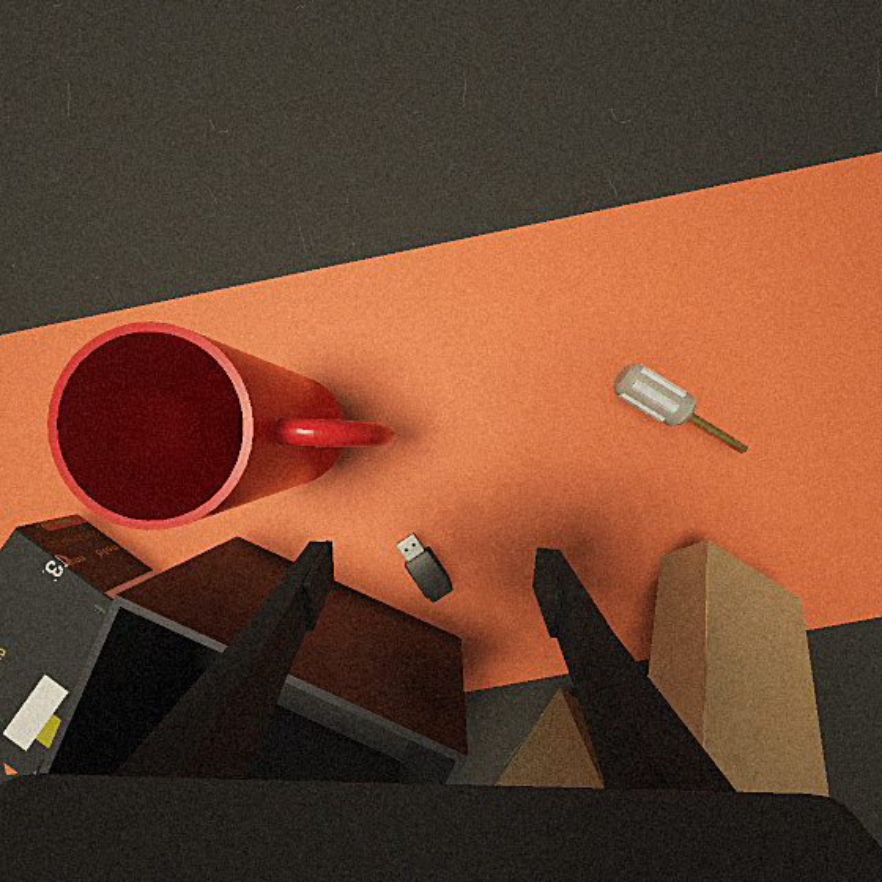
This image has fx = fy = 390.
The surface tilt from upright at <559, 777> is 0 degrees.
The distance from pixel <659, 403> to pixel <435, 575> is 0.155 meters.
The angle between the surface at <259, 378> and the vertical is 0 degrees.
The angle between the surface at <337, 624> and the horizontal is 90 degrees.
